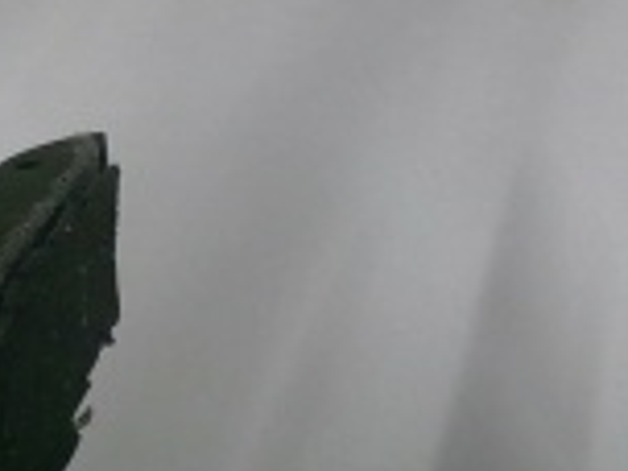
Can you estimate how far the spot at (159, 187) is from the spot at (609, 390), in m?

Just about 0.09 m.

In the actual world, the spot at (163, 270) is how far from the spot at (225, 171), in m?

~0.02 m

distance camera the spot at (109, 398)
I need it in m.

That's 0.15 m.

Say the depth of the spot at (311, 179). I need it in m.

About 0.17 m from the camera.

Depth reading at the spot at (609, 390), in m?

Somewhere near 0.15 m.

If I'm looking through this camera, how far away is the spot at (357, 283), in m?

0.16 m.

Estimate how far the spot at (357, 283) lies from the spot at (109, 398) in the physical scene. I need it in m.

Just about 0.05 m.

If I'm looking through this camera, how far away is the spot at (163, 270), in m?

0.16 m.

